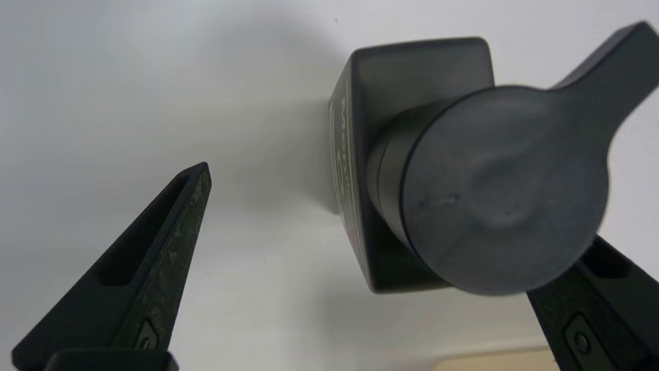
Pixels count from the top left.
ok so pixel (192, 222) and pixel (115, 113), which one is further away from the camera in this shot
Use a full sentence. Ranking pixel (192, 222) and pixel (115, 113) by depth, the farther comes out as pixel (115, 113).
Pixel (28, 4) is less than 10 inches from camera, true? yes
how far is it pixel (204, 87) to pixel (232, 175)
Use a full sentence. As the crow flies, pixel (204, 87) to pixel (232, 175) is 1.9 inches.
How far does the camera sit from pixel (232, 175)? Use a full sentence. The depth of pixel (232, 175) is 7.6 inches.
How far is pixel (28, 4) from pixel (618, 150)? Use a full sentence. The distance of pixel (28, 4) from pixel (618, 150) is about 12.6 inches.
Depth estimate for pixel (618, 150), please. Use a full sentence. Pixel (618, 150) has a depth from the camera of 8.1 inches.
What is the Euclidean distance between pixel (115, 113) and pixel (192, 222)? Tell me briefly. Straight-line distance, pixel (115, 113) to pixel (192, 222): 4.7 inches.
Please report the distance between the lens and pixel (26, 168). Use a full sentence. The picture puts pixel (26, 168) at a depth of 7.3 inches.
